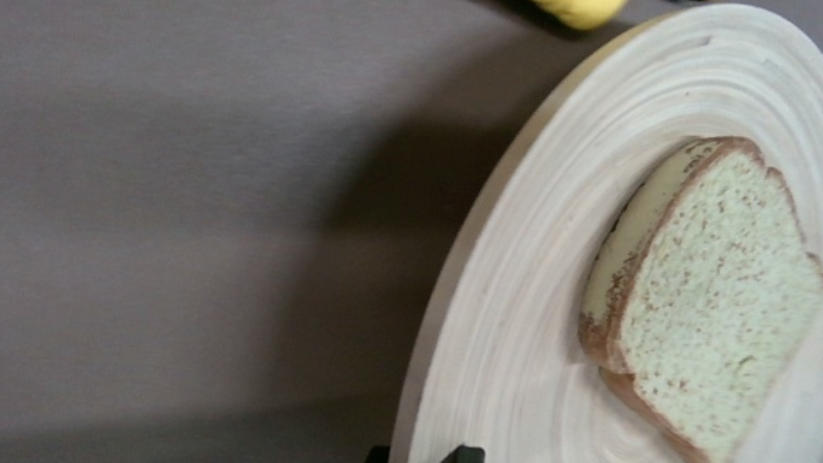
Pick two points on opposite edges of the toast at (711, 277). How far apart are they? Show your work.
Actual size ~ 10.5 cm
Opposite edges: (633, 410), (776, 168)
Size in the image = sqrt((776 - 633)**2 + (410 - 168)**2) = 281 px
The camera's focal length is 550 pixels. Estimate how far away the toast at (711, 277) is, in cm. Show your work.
Distance from the camera = focal length * actual size / size in the image = 550 * 10.5 / 281 = 20.6 cm
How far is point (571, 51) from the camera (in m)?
0.19
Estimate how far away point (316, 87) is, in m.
0.15
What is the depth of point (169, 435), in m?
0.15
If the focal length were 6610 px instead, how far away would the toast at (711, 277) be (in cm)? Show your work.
Distance from the camera = focal length * actual size / size in the image = 6610 * 10.5 / 281 = 247.0 cm
